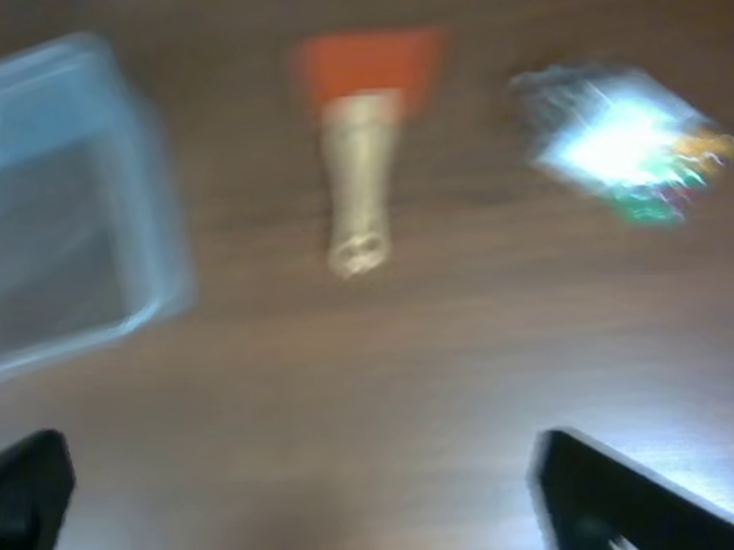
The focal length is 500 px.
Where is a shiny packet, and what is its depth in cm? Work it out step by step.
Position in the image: (617, 145)
Edge pixels: (525, 72), (692, 190)
Span in pixels = √((692 - 525)² + (190 - 72)²) = 204 px
True span ≈ 14.4 cm
Depth = focal length × true span / span in pixels = 500 × 14.4 / 204 = 35.3 cm
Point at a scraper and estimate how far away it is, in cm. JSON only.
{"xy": [360, 138], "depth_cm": 36.9}
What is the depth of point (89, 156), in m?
0.41
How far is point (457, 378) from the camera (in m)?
0.36
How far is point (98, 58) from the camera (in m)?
0.42
